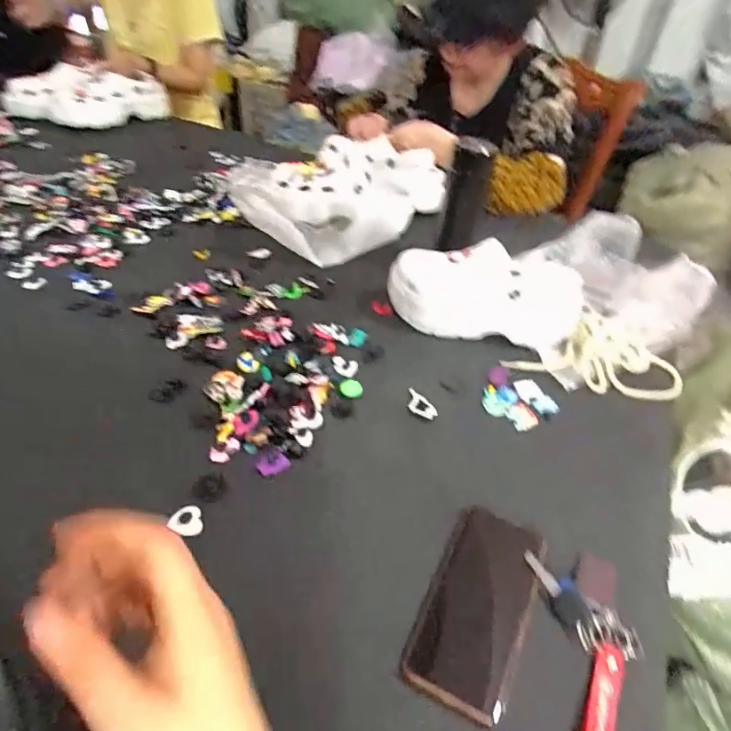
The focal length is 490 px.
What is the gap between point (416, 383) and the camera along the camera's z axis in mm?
585

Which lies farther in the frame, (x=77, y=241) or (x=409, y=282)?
(x=77, y=241)

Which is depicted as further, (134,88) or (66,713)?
(134,88)

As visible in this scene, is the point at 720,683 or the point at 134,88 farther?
the point at 134,88

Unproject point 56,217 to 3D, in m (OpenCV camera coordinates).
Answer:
(-0.521, -0.250, 0.838)

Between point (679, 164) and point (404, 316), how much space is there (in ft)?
7.05

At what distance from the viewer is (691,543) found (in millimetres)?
495

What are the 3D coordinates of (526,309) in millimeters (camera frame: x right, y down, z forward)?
(204, -71, 624)

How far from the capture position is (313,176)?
844 millimetres

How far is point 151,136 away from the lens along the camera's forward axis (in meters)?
1.17

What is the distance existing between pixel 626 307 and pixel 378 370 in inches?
15.01

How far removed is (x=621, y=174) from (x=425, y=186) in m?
2.05

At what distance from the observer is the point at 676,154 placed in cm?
215.9

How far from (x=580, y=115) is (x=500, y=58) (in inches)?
14.94

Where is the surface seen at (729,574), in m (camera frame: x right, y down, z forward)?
(0.366, 0.210, 0.490)

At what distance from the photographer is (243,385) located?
55.2cm

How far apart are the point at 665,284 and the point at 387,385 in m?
0.46

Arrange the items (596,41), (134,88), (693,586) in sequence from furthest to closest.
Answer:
(596,41)
(134,88)
(693,586)

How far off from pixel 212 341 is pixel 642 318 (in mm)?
599

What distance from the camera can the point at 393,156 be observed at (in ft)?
2.99

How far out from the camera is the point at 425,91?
108.4cm

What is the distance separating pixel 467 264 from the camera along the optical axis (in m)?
0.63

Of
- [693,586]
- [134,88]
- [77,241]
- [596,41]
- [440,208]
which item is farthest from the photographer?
[596,41]
